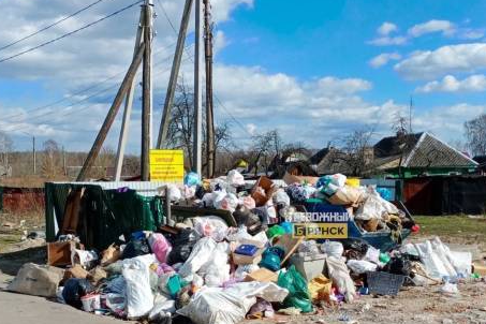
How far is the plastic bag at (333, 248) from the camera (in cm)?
1053.9
